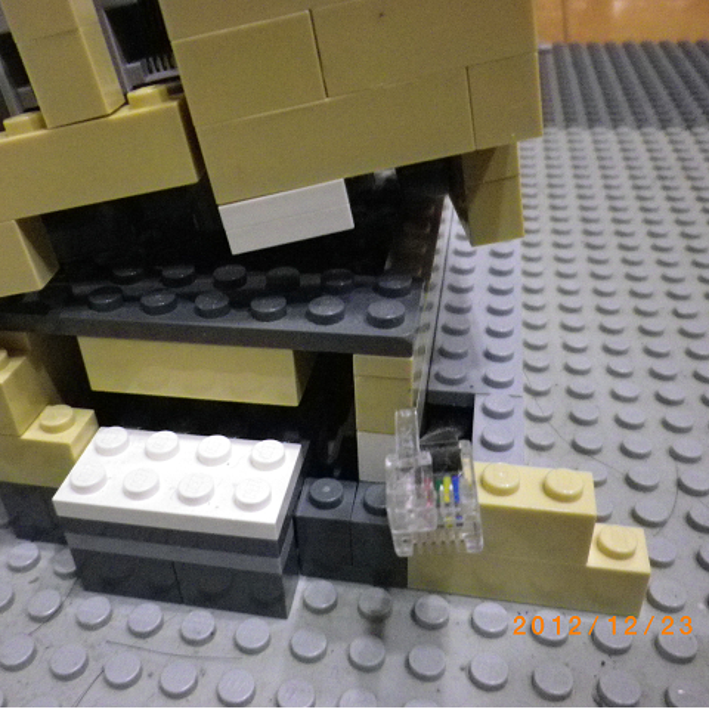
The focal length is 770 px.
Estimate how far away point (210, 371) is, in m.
0.11
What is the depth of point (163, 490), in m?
0.11
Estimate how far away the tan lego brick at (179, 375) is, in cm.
11.5
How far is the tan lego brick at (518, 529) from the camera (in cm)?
10.6
